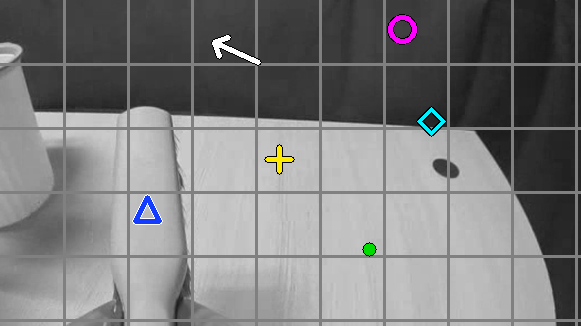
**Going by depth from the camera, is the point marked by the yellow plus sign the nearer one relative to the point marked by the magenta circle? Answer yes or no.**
Yes.

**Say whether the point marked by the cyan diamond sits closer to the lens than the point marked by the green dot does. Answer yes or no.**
No.

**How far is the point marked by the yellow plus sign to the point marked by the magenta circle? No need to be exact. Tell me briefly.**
43 centimetres

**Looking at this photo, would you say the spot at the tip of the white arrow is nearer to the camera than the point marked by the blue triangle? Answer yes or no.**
No.

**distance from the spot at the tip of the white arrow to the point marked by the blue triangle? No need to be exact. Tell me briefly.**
It's about 64 centimetres.

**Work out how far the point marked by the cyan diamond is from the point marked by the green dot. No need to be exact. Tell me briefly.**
Around 53 centimetres.

